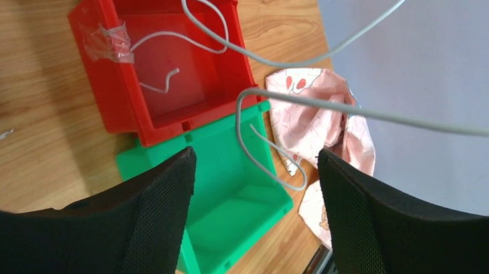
Prompt: How far should the end effector advance along its axis to be level with the red bin located at column 129, row 8, in cm? No need to be exact.
Response: 15 cm along the approach axis.

Prompt: Relative to my fingertips, how far to the side is the red bin located at column 129, row 8, in cm? No need to be exact.
Response: Close to 11 cm to the left.

